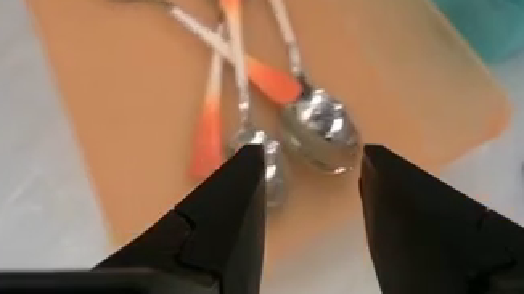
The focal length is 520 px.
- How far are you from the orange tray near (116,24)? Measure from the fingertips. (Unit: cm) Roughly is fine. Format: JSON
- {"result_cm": 23}
